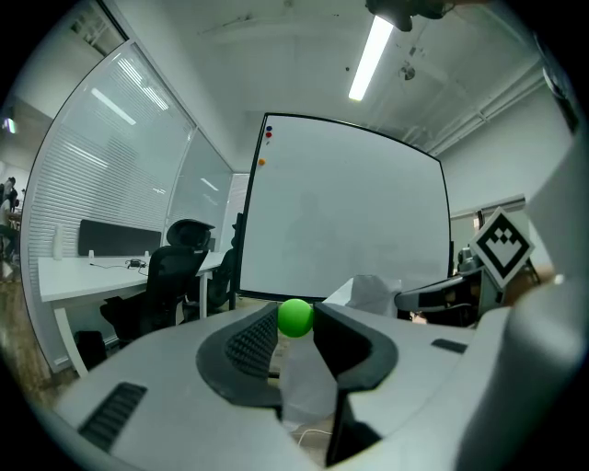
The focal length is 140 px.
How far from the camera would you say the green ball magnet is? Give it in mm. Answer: 103 mm from the camera.
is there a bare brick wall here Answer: no
